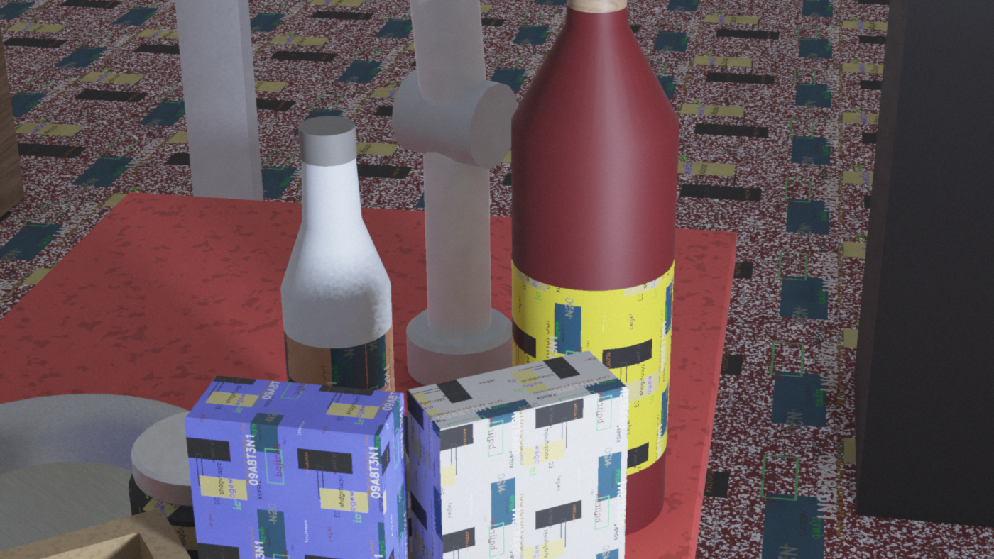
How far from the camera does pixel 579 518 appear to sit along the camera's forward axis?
0.73 metres

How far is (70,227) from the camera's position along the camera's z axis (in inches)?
111.92

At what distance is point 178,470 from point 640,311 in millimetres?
255

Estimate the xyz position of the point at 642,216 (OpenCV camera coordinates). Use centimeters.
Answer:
(7.5, -3.2, 84.8)

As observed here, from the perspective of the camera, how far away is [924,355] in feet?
6.28

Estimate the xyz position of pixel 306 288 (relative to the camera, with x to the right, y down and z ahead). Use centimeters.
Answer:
(-10.2, 0.5, 88.2)

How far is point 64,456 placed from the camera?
100.1 cm

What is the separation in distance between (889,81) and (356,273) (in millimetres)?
1245

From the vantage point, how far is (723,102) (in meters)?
3.39

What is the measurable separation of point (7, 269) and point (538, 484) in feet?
7.03

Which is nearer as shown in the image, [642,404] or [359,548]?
[359,548]

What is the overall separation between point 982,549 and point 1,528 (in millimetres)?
1346

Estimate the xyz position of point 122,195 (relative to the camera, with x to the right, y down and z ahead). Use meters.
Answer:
(-0.672, -0.151, 2.970)

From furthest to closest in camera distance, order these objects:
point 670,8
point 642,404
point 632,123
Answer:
point 670,8 > point 642,404 > point 632,123

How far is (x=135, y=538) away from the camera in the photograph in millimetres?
725

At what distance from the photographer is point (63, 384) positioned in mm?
1093

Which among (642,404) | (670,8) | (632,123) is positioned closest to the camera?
(632,123)

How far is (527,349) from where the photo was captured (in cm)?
89.4

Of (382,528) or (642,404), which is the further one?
(642,404)

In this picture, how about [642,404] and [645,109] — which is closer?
[645,109]

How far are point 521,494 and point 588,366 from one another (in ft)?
0.21

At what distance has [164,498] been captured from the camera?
77.4 cm

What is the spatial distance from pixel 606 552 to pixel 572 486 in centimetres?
4.4
